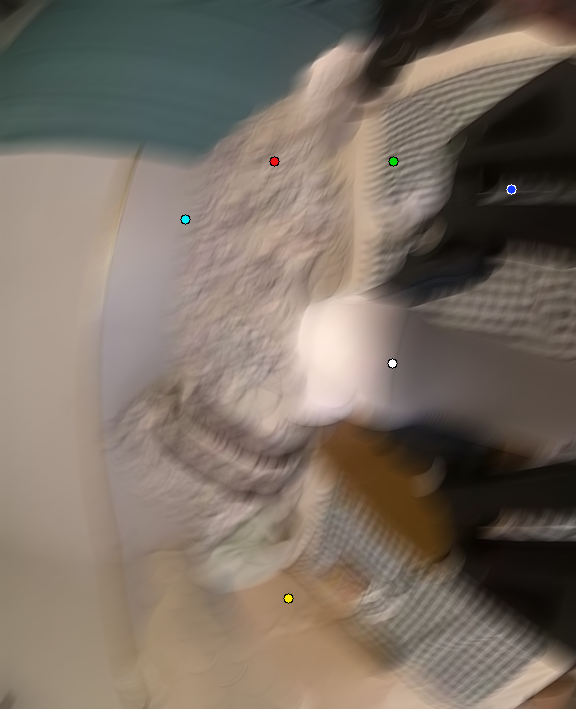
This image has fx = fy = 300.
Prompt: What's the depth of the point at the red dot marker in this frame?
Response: 63.0 cm

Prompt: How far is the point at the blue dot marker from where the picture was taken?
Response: 27.6 cm

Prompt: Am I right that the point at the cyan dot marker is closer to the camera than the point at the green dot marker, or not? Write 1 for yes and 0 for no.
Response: 0

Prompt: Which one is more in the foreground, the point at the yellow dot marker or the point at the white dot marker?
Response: the point at the white dot marker

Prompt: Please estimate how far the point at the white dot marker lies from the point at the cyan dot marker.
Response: 128.8 cm

